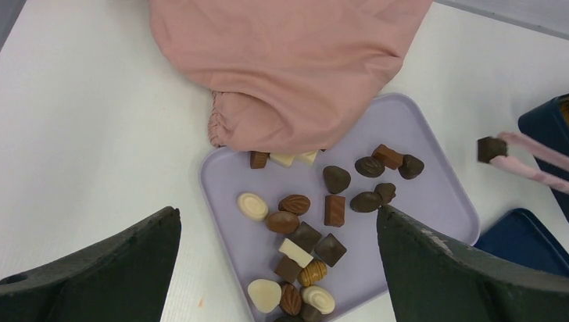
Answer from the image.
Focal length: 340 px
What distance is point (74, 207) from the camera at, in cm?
34.8 cm
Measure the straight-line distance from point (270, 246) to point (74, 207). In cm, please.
21.1 cm
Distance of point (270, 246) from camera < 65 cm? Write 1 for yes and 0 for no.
1
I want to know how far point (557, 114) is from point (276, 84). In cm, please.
38.0 cm
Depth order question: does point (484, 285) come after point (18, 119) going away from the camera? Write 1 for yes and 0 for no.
0
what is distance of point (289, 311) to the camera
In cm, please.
34.0 cm
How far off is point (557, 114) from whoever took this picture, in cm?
44.7 cm
